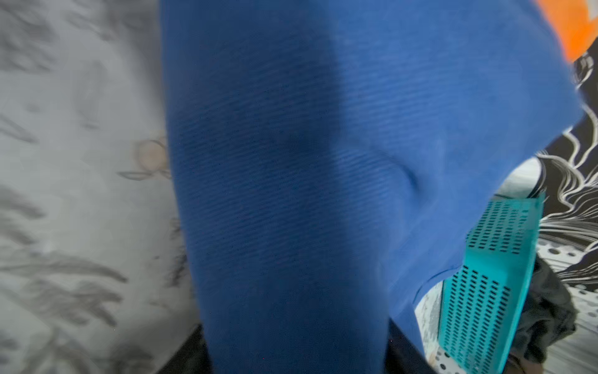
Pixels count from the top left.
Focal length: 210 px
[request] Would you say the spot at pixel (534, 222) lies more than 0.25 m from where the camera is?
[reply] yep
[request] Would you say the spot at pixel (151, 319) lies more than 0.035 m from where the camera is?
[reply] yep
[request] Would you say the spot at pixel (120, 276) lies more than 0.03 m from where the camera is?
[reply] yep
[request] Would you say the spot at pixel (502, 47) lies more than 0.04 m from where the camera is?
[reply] yep
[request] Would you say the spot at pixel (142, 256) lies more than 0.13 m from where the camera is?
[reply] nope
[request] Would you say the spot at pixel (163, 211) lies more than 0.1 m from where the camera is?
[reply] nope
